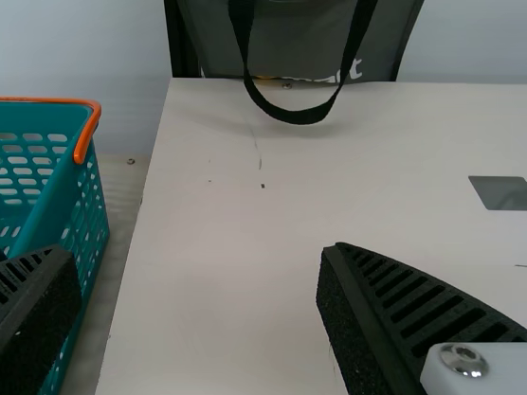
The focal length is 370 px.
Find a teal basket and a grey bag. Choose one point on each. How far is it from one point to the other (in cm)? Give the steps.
Teal basket: pixel (6, 170), depth ≈ 50.5 cm
Grey bag: pixel (309, 40), depth ≈ 39.9 cm
Offset across the image ≈ 41.3 cm
Depth offset = 50.5 - 39.9 = 10.6 cm
Distance = √(offset across the image² + depth offset²) = √(41.3² + 10.6²) = 42.6 cm
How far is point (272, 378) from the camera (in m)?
0.27
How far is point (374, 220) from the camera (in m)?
0.37
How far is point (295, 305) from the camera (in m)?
0.31
